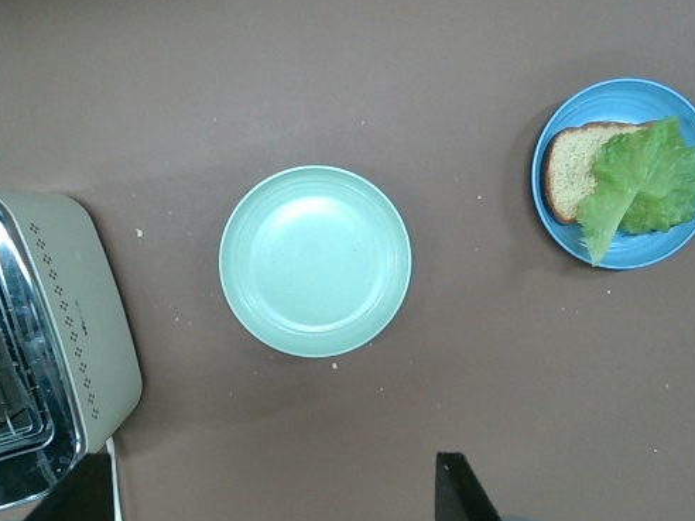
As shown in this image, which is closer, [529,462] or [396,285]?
[396,285]

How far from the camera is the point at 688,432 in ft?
2.111

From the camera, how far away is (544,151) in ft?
1.941

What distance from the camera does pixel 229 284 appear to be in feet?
1.850

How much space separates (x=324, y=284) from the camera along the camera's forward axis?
58.5 cm

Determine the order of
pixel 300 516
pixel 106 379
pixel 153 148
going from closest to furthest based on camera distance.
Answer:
pixel 106 379, pixel 153 148, pixel 300 516

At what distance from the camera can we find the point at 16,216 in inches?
15.79

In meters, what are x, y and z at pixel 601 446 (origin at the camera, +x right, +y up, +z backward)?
(0.285, -0.211, -0.636)

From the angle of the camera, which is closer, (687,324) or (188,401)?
(188,401)

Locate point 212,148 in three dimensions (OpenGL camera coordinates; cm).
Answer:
(-14.4, 11.8, -57.1)

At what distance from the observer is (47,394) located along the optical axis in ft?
1.305

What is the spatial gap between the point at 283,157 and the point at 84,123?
213mm

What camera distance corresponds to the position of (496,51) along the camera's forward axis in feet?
1.938

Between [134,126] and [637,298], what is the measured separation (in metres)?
0.580

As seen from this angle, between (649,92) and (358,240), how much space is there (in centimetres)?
34.5

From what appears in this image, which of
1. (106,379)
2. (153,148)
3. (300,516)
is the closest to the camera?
(106,379)

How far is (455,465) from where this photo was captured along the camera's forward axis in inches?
5.53

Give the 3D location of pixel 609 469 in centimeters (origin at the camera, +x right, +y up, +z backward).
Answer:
(29.6, -23.7, -63.9)

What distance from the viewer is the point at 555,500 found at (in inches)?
25.03

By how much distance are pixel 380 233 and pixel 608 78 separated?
299 millimetres

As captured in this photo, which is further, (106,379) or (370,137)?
(370,137)

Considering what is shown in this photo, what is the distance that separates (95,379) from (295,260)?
9.02 inches

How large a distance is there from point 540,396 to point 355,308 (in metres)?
0.232
